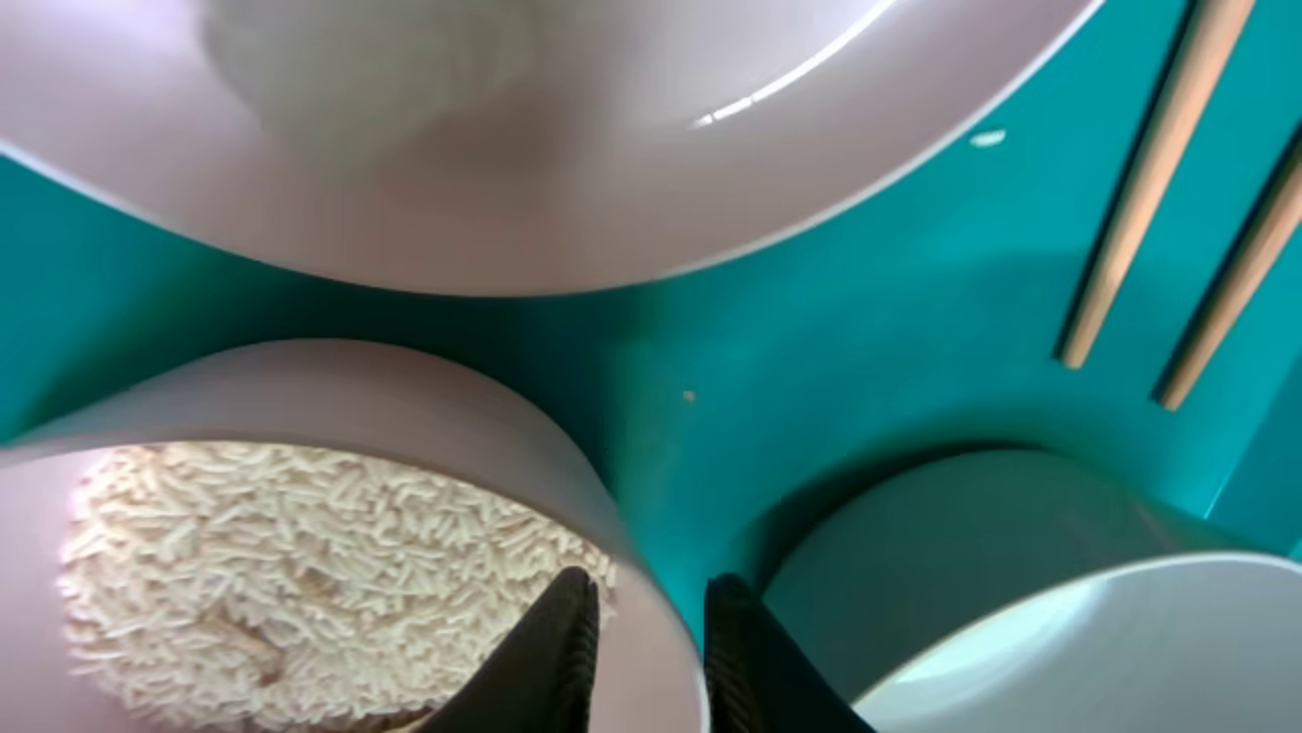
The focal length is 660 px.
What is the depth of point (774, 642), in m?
0.071
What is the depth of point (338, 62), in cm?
8.6
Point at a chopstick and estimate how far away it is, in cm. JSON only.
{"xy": [1217, 31], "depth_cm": 10.4}
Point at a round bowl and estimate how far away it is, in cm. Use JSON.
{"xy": [706, 121], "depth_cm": 9.4}
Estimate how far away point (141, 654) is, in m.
0.118
